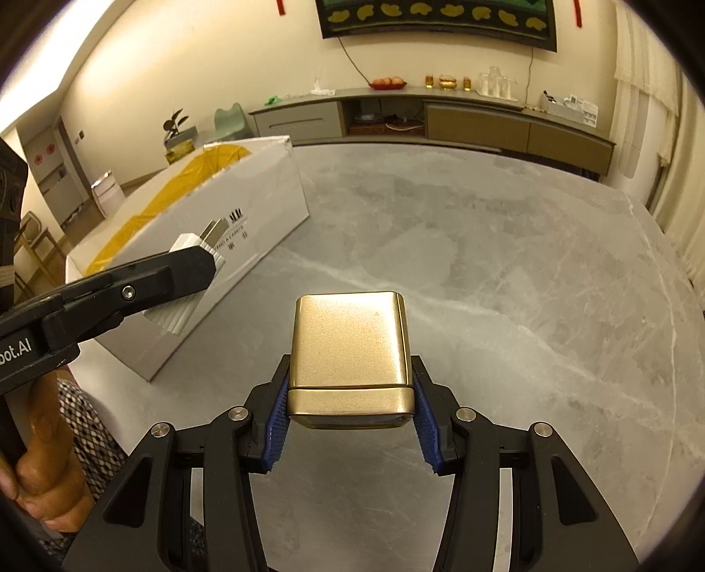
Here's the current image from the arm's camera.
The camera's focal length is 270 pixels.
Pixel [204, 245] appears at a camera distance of 10 centimeters.
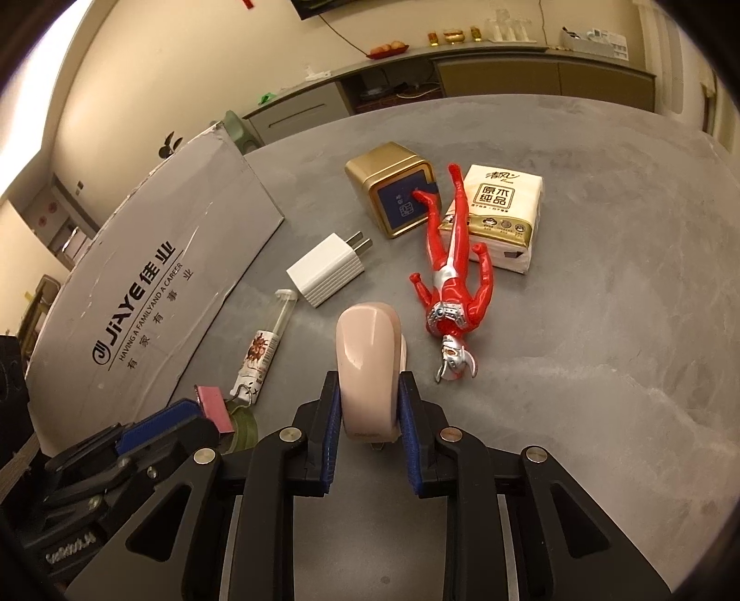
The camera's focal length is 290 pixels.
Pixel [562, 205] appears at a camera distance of 16 centimeters.
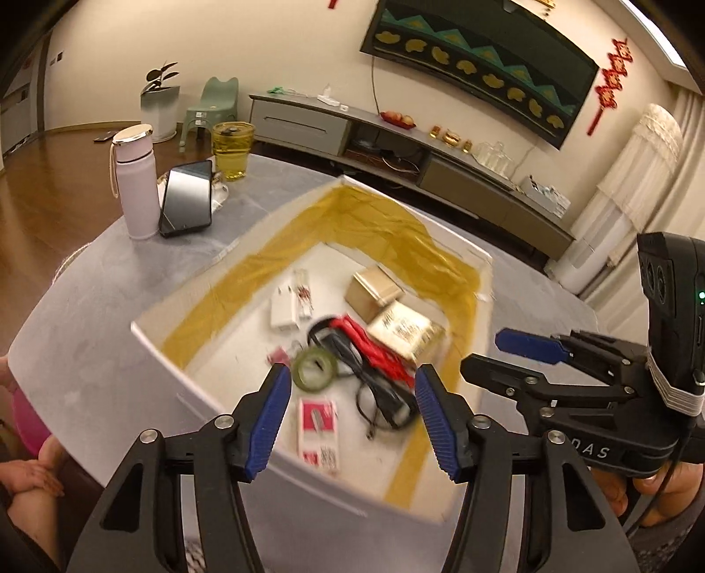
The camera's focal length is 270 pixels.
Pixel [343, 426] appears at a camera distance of 25 centimeters.
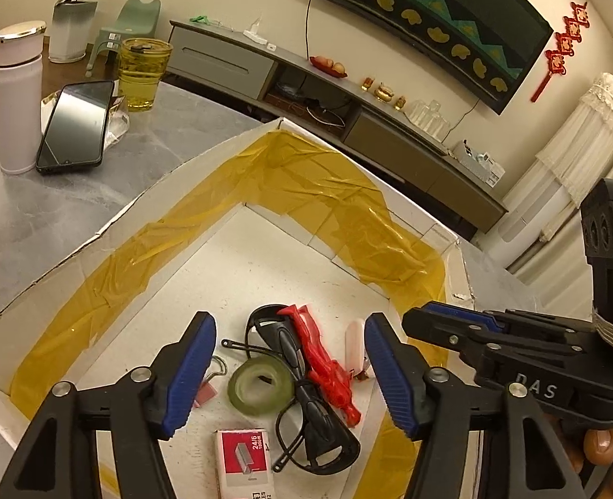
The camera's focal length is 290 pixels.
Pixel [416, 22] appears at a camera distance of 113 centimeters.
